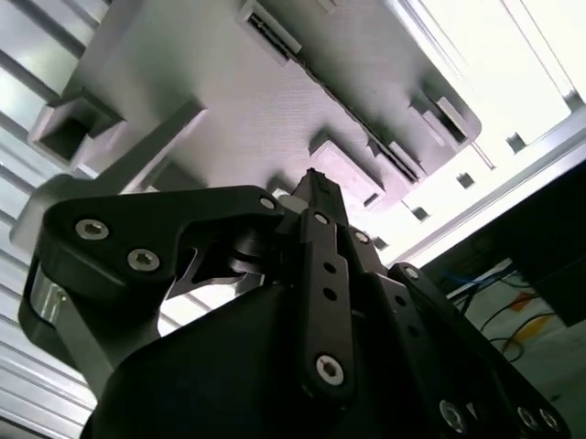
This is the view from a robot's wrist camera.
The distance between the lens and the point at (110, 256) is 0.073 m.
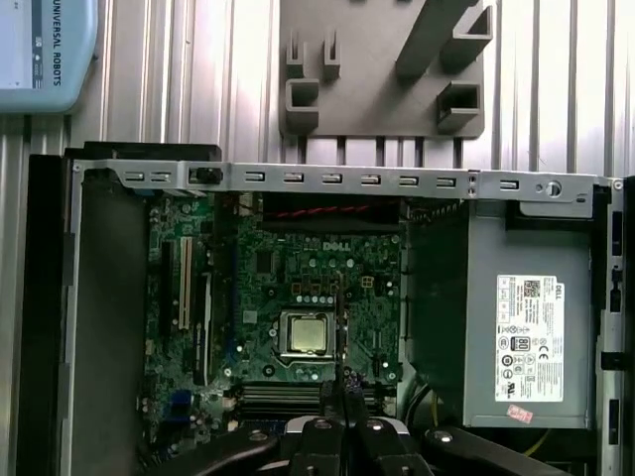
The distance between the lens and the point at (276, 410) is 0.374 m.
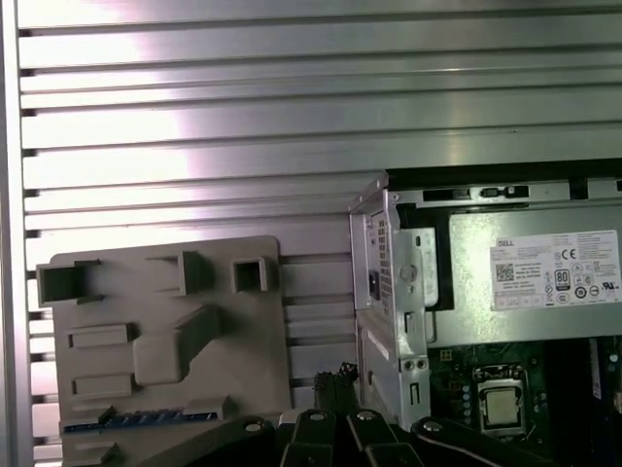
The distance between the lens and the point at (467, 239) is 0.221 m.
